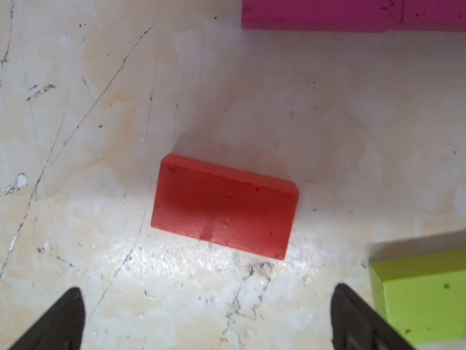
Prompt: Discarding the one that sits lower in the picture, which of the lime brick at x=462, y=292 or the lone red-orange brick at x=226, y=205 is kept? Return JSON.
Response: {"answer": "the lone red-orange brick"}

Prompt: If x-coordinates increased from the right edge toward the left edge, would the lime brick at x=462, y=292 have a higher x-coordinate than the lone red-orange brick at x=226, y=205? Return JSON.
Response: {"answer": "no"}

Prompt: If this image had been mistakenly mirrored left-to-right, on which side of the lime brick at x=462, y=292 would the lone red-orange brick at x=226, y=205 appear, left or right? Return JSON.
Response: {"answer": "right"}

